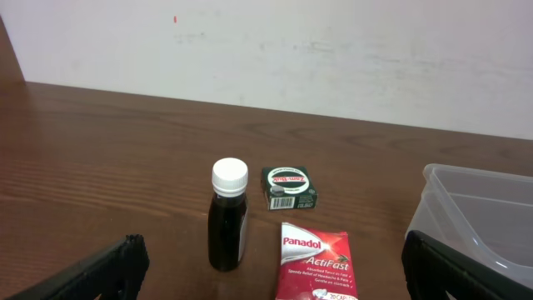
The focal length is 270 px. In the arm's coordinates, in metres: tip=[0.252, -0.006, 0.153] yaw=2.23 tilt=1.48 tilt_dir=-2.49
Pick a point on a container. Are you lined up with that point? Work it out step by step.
Container: at (475, 211)
Going straight down, the gripper lands: below the image
Offset right in the image ≈ 0.258 m
Offset up in the image ≈ 0.167 m
Image right, in the arm's axes = (cos(yaw), sin(yaw)) = (cos(2.23), sin(2.23)) = (-0.612, 0.790)
Image up, in the arm's axes = (-sin(yaw), cos(yaw)) = (-0.790, -0.612)
Move = offset right · image right + offset up · image up = 0.258 · (-0.612, 0.790) + 0.167 · (-0.790, -0.612) = (-0.290, 0.102) m
New position = tip + move = (0.252, -0.006) + (-0.290, 0.102) = (-0.038, 0.096) m
Distance to move = √((-0.290)² + 0.102²) = 0.307 m
Lined up (within 0.02 m)? 0.307 ≥ 0.02, so no
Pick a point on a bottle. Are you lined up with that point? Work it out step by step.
Bottle: at (228, 209)
Going straight down, the gripper lands: below the image
Offset right in the image ≈ -0.021 m
Offset up in the image ≈ 0.105 m
Image right, in the arm's axes = (cos(yaw), sin(yaw)) = (cos(2.23), sin(2.23)) = (-0.612, 0.790)
Image up, in the arm's axes = (-sin(yaw), cos(yaw)) = (-0.790, -0.612)
Move = offset right · image right + offset up · image up = -0.021 · (-0.612, 0.790) + 0.105 · (-0.790, -0.612) = (-0.070, -0.081) m
New position = tip + move = (0.252, -0.006) + (-0.070, -0.081) = (0.182, -0.087) m
Distance to move = √((-0.070)² + (-0.081)²) = 0.107 m
Lined up (within 0.02 m)? 0.107 ≥ 0.02, so no
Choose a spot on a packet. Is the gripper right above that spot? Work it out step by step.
Packet: at (317, 278)
Going straight down, the gripper lands: below the image
Offset right in the image ≈ 0.061 m
Offset up in the image ≈ 0.078 m
Image right, in the arm's axes = (cos(yaw), sin(yaw)) = (cos(2.23), sin(2.23)) = (-0.612, 0.790)
Image up, in the arm's axes = (-sin(yaw), cos(yaw)) = (-0.790, -0.612)
Move = offset right · image right + offset up · image up = 0.061 · (-0.612, 0.790) + 0.078 · (-0.790, -0.612) = (-0.099, 0.000) m
New position = tip + move = (0.252, -0.006) + (-0.099, 0.000) = (0.153, -0.006) m
Distance to move = √((-0.099)² + 0.000²) = 0.099 m
Lined up (within 0.02 m)? 0.099 ≥ 0.02, so no
